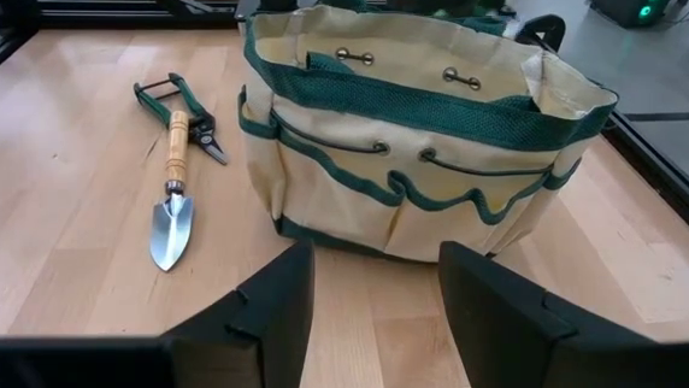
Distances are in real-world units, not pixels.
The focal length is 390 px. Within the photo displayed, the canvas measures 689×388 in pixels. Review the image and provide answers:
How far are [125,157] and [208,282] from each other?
0.579 feet

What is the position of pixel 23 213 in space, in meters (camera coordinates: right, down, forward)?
(-0.261, 0.016, 0.314)

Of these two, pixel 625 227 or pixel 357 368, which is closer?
pixel 357 368

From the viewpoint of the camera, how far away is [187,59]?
1.691 feet

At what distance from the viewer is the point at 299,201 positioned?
0.864ft

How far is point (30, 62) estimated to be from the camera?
497mm

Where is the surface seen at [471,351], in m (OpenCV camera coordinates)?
(0.028, 0.034, 0.085)

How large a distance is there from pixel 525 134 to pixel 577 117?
24 millimetres

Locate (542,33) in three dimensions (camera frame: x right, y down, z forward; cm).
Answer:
(30.1, -24.4, 58.6)

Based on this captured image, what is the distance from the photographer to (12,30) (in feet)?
1.782

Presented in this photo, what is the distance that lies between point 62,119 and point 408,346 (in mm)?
416

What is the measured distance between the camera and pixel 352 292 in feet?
0.904

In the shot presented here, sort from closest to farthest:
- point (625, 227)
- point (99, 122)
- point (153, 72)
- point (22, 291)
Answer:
point (22, 291), point (625, 227), point (99, 122), point (153, 72)

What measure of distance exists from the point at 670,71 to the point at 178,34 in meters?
3.026

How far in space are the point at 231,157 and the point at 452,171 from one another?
0.786 ft

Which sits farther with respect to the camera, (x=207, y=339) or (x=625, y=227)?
(x=625, y=227)

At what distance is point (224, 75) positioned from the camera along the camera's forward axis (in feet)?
1.609

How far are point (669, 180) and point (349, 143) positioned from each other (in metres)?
0.336

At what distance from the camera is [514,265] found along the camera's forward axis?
29.8 cm

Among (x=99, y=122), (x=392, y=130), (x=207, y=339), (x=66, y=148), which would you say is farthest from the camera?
(x=99, y=122)

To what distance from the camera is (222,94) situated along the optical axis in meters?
0.458

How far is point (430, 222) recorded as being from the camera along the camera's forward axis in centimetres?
23.2
